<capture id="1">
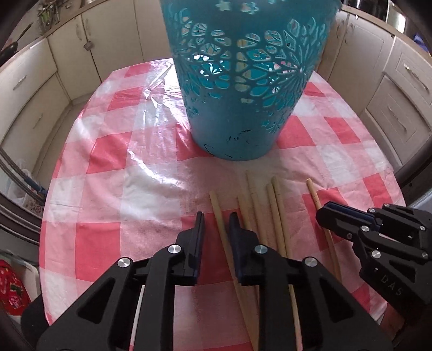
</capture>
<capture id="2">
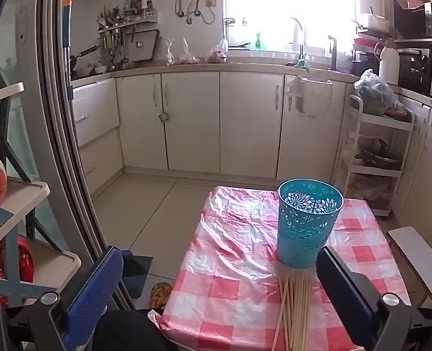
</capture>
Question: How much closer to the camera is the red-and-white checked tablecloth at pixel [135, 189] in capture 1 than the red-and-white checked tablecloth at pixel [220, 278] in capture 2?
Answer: 0.309 meters

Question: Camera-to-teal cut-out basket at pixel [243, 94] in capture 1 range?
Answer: ~0.092 meters

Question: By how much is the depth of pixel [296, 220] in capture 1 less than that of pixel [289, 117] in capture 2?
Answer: 1.185 meters

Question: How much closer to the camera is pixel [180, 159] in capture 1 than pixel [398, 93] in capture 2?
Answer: 0.913 meters

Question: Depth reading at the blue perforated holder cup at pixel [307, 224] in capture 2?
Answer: ~0.404 meters

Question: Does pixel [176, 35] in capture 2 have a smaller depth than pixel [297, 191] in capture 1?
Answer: No

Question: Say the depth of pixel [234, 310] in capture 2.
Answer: ~0.381 meters

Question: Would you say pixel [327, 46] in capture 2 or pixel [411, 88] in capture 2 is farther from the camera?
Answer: Pixel [327, 46] in capture 2

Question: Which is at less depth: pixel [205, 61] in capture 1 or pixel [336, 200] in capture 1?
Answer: Pixel [205, 61] in capture 1

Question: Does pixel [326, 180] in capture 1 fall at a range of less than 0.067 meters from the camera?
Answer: No

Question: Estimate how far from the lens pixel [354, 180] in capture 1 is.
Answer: ~0.149 meters

